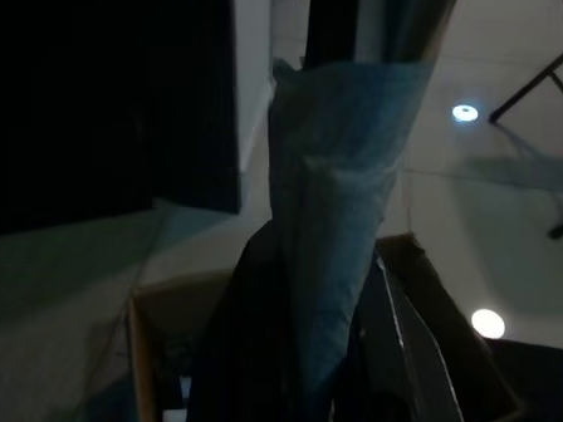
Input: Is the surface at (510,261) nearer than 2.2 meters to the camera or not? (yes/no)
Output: Yes.
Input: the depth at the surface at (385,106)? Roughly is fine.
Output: 0.08 meters.
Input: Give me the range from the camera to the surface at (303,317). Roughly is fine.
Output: 0.07 meters.
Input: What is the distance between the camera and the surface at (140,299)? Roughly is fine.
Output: 0.74 meters.
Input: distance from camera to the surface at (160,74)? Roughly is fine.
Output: 0.84 meters.
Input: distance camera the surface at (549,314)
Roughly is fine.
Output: 0.93 meters.
